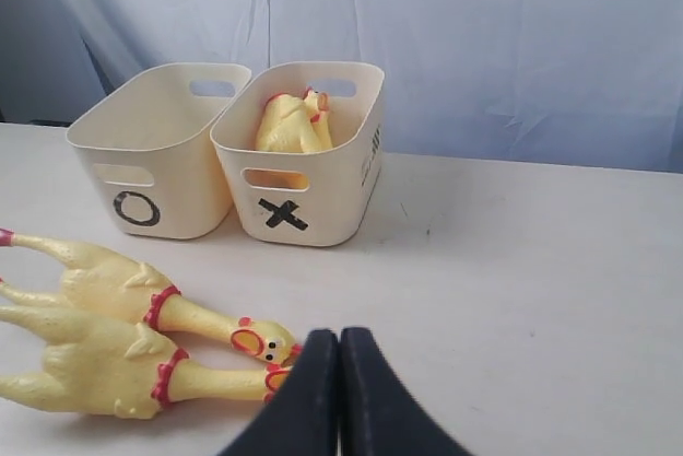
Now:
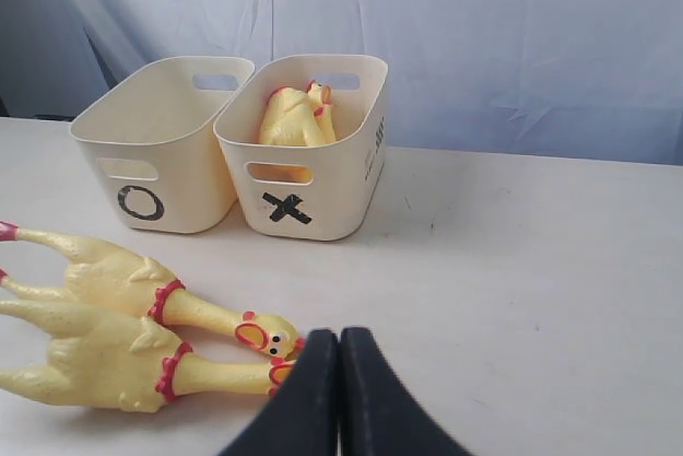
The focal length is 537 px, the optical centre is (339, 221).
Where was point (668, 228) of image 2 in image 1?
[662, 234]
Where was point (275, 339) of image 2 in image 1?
[271, 345]
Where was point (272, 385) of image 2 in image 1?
[268, 391]
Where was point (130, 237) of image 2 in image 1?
[126, 243]
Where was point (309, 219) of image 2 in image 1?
[306, 225]
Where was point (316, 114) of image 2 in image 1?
[312, 120]
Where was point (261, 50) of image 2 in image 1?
[258, 57]
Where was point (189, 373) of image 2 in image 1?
[185, 379]
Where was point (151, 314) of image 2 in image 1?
[146, 320]
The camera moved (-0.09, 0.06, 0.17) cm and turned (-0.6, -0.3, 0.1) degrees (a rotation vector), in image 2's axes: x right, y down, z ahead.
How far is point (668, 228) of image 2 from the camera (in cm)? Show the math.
Match in image 1: (662, 234)
Lens distortion: small
Without the rotation = (662, 234) rotated by (0.6, 0.3, -0.1) degrees = (666, 228)
Shift in x = 666 - 668 = -2 px, too small to triangulate
Estimated depth ≈ 64.1 cm
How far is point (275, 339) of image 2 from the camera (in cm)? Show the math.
Match in image 1: (271, 345)
Lens distortion: small
Without the rotation = (271, 345) rotated by (0.6, 0.3, -0.1) degrees = (274, 339)
Shift in x = 274 - 275 = -1 px, too small to triangulate
Estimated depth ≈ 50.4 cm
